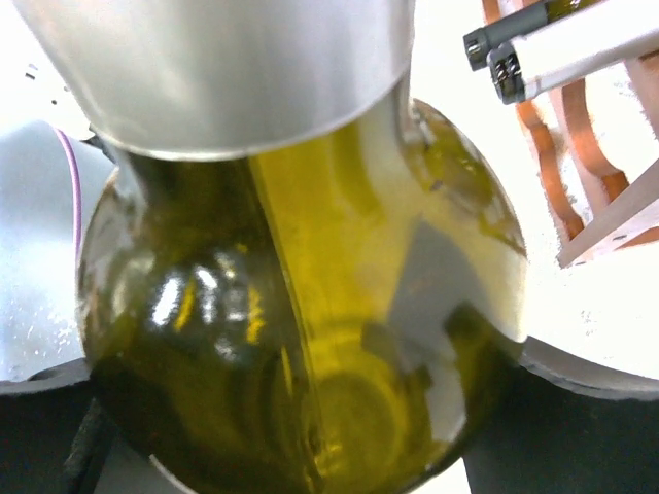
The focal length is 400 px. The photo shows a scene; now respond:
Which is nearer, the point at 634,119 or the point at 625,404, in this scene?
the point at 625,404

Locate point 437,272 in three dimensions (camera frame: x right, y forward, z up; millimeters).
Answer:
(17, 66, -3)

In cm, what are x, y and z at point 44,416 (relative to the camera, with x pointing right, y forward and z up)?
(-4.0, 5.5, -2.3)

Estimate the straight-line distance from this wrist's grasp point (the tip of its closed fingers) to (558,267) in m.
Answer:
0.330

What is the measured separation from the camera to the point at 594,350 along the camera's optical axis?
1.211 ft

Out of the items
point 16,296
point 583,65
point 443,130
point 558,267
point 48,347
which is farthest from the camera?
point 16,296

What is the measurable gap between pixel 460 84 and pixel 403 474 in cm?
47.6

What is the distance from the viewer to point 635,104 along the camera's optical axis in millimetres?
398

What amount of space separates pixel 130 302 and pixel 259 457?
0.032 metres

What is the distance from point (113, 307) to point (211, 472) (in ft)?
0.102

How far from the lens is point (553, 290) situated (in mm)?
390

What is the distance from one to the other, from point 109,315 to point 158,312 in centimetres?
1.0

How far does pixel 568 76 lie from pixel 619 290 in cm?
27.4

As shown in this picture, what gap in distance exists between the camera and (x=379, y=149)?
0.060 meters

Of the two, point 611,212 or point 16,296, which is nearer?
point 611,212

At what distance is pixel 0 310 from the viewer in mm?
645

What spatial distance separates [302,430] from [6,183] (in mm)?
862

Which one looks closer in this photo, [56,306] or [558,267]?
[558,267]

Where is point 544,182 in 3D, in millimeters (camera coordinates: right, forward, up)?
(210, 399, 69)

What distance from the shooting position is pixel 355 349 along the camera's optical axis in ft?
0.202

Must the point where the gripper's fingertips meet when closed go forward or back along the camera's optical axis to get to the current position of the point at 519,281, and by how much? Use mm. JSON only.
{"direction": "back", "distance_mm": 71}

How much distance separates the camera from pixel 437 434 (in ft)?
0.222

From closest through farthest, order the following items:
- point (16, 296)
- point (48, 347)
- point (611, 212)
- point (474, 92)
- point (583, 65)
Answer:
point (583, 65), point (611, 212), point (474, 92), point (48, 347), point (16, 296)

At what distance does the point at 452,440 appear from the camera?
7.0 cm

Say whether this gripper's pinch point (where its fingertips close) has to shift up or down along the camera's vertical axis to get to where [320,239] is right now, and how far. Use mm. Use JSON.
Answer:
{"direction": "up", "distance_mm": 21}

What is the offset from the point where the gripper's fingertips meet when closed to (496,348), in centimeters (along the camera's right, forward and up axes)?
(3.2, -7.6, 0.2)

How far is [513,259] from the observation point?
2.99 inches
